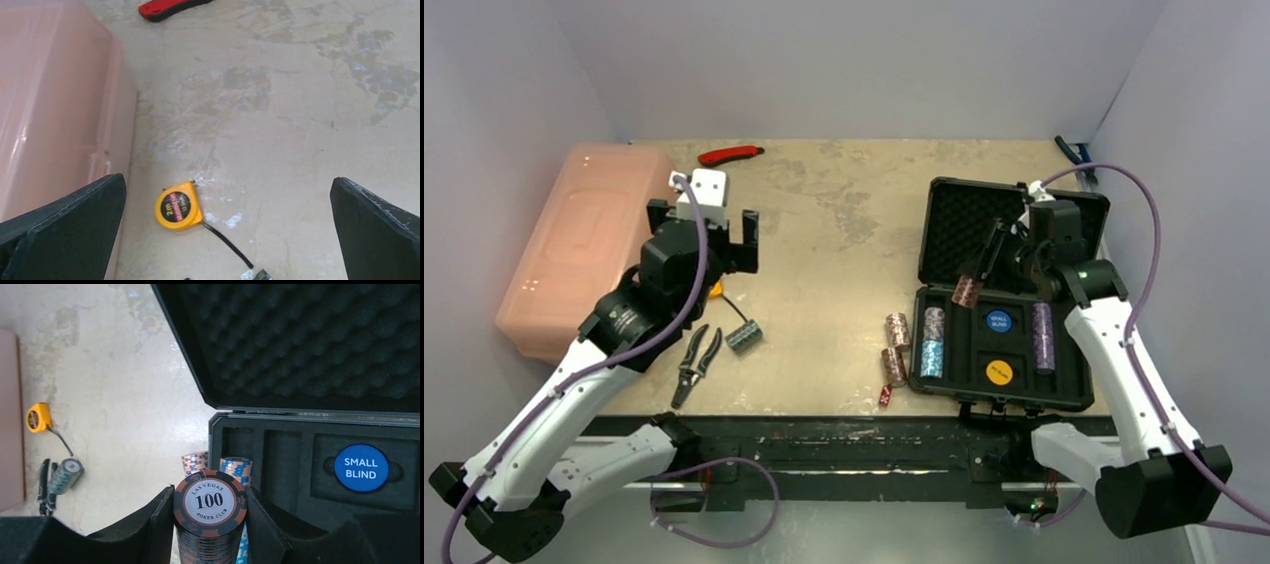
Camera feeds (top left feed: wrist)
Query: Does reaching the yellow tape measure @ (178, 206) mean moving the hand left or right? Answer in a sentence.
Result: To grasp the yellow tape measure @ (178, 206), the jaws have to slide left.
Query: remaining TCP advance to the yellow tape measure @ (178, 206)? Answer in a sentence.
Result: Only counting the approach direction, the yellow tape measure @ (178, 206) is forward of the fingertip plane by 140 mm.
